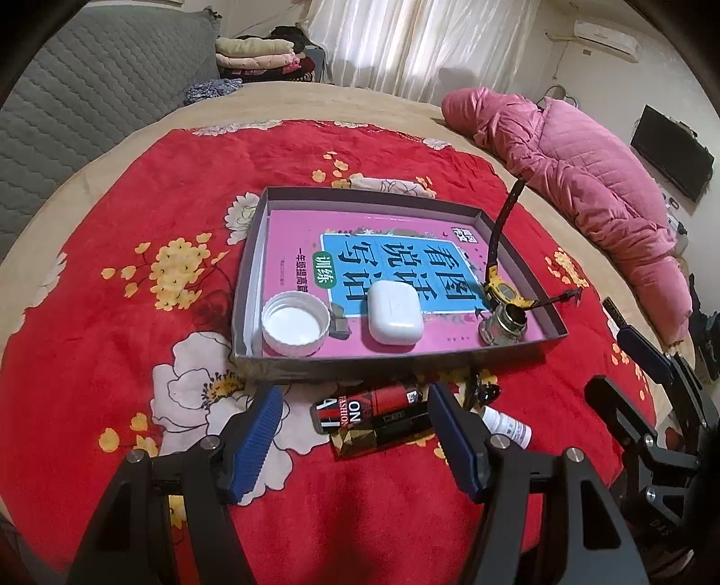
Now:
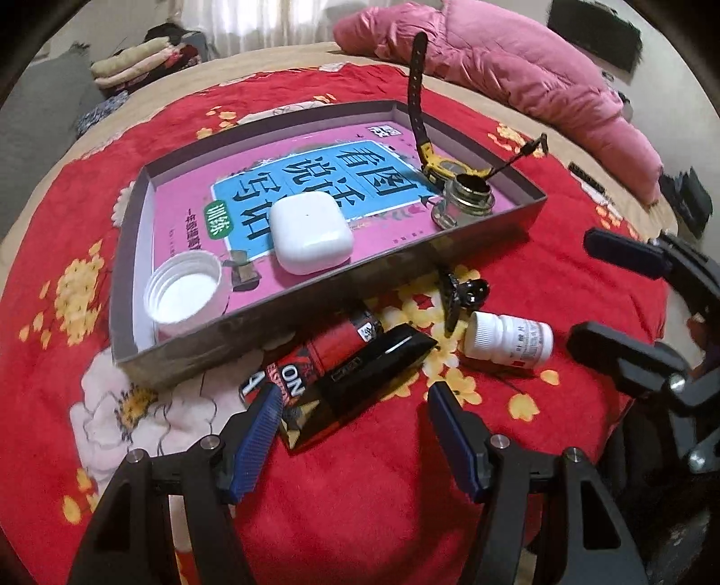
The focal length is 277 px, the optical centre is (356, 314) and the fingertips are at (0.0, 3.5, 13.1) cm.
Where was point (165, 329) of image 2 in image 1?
[276, 345]
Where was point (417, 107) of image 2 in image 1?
[499, 232]
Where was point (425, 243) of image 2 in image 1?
[468, 352]
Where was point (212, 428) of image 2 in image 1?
[282, 424]
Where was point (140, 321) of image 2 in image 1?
[248, 326]
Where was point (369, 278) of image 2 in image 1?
[426, 363]
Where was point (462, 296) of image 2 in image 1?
[480, 393]
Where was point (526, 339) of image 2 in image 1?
[512, 434]
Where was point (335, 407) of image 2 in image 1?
[378, 439]
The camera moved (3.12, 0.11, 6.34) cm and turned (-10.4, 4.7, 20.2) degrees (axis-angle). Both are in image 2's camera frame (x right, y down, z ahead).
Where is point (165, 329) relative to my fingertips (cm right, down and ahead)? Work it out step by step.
In image 1: (276, 345)
Lens distortion: too large to triangulate
Depth ~ 11.5 cm
Right of the camera ~ -9.7 cm
Down from the camera ~ 0.7 cm
Offset = (right, down, depth) - fingertips = (-9.7, 0.7, 11.5) - (0.0, 3.5, 13.1) = (-9.7, -2.8, -1.6) cm
If I closed now, would that point be between the fingertips? no
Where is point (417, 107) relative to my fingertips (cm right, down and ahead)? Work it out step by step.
In image 1: (499, 232)
Lens distortion: too large to triangulate
Depth ~ 17.1 cm
Right of the camera ~ 4.9 cm
Down from the camera ~ -16.6 cm
Offset = (right, down, depth) - fingertips = (4.9, -16.6, 17.1) - (0.0, 3.5, 13.1) = (4.9, -20.1, 4.0) cm
If I closed now, would that point be between the fingertips? no
